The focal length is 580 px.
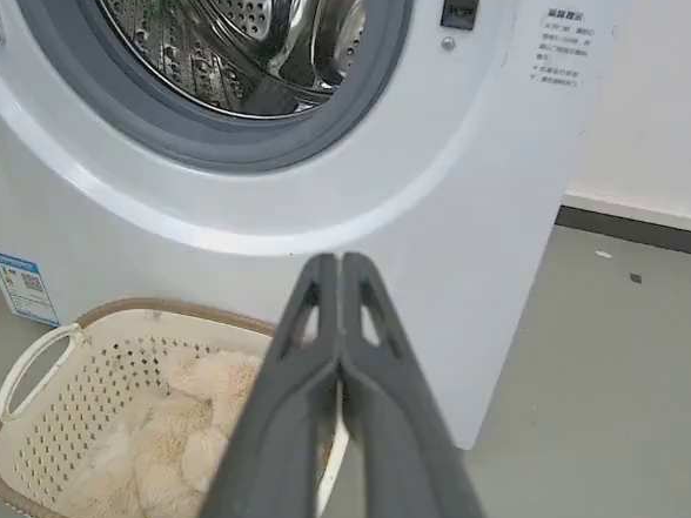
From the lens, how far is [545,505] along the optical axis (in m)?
0.63

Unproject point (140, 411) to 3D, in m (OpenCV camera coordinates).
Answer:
(-0.234, 0.174, 0.651)

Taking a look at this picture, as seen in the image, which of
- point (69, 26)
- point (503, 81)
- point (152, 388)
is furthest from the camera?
point (152, 388)

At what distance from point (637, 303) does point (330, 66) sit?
58.4cm

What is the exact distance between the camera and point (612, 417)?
723mm

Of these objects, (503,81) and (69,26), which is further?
(69,26)

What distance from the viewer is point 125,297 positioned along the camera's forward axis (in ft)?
2.13

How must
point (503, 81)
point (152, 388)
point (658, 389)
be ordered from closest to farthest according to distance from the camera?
point (503, 81) < point (152, 388) < point (658, 389)

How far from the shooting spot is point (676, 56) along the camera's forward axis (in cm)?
79.7

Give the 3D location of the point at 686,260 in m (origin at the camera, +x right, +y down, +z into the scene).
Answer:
(0.569, 0.002, 0.970)

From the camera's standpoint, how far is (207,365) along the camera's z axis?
0.56m

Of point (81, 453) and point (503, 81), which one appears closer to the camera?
point (503, 81)

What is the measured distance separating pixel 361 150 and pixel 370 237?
7.5cm

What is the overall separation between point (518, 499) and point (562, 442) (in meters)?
0.10

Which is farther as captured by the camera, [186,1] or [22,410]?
[186,1]

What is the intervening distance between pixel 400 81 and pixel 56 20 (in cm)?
30.7

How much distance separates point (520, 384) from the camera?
0.75 m

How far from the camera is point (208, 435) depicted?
0.51 metres

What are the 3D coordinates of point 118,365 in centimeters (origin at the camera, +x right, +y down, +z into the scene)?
(-25.5, 12.0, 63.7)

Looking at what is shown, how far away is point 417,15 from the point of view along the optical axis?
15.36 inches

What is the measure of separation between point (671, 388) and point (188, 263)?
2.083ft

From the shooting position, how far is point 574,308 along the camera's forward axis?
0.87m

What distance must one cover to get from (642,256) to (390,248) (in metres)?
0.66
